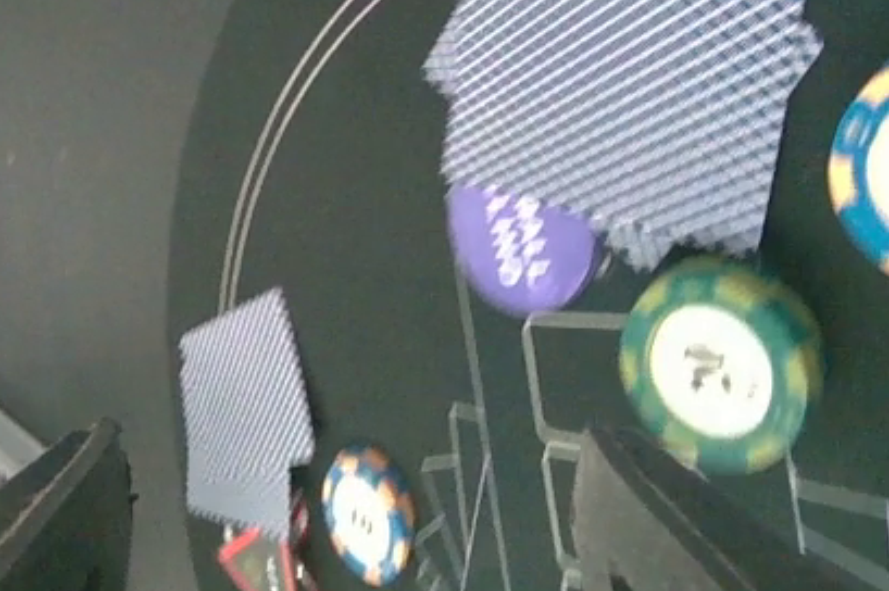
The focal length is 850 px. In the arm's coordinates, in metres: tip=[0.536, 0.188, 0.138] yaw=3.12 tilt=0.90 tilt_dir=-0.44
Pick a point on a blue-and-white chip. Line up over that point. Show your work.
Blue-and-white chip: pixel (368, 507)
Where the gripper would land: (778, 292)
Gap right in the picture ~ -0.128 m
Gap up in the picture ~ -0.101 m
Picture right, in the arm's axes = (cos(yaw), sin(yaw)) = (cos(3.12), sin(3.12)) = (-1.000, 0.022)
Picture up, in the arm's axes = (-sin(yaw), cos(yaw)) = (-0.022, -1.000)
Move = gap right * picture right + gap up * picture up = -0.128 * (-1.000, 0.022) + (-0.101) * (-0.022, -1.000) = (0.130, 0.098) m
Target = tip + move = (0.536, 0.188) + (0.130, 0.098) = (0.666, 0.286) m
Length of the move = sqrt(0.130**2 + 0.098**2) = 0.163 m
Lined up to begin with (within 0.02 m)? 0.163 >= 0.02, so no
